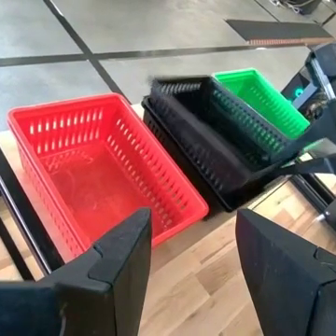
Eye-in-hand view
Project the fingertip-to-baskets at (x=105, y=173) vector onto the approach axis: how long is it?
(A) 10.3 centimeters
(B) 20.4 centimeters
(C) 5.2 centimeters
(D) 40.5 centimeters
B

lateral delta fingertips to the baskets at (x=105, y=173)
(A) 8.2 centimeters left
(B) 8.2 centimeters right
A

